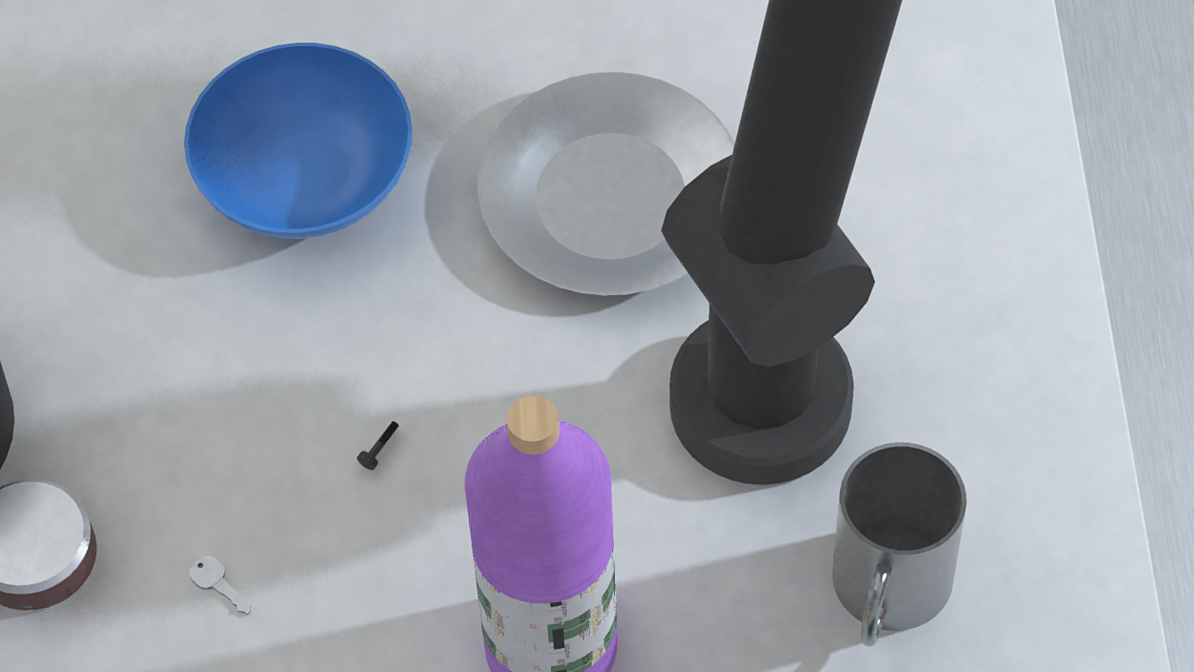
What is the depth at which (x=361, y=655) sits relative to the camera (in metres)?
2.124

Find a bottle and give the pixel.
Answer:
(543, 544)

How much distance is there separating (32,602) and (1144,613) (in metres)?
0.736

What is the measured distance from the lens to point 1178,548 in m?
2.888

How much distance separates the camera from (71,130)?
7.675 feet

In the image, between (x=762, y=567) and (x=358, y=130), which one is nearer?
(x=762, y=567)

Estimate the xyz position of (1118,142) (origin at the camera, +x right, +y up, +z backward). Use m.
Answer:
(0.504, 0.187, -3.108)

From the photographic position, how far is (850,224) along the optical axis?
2.284m

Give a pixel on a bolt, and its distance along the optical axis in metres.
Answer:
(370, 456), 2.183 metres

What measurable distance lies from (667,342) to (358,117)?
0.945ft

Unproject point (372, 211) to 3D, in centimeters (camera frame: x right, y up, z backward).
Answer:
(-15.8, 8.8, -226.2)

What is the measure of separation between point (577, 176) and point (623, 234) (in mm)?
59

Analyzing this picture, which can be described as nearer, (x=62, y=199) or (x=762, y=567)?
(x=762, y=567)

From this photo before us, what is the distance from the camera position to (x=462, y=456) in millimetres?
2197

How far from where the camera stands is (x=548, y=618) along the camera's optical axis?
6.522 ft

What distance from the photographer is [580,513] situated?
1900 millimetres

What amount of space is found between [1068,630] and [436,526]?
428mm

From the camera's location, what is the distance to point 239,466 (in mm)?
2197

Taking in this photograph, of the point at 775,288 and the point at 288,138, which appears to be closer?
the point at 775,288
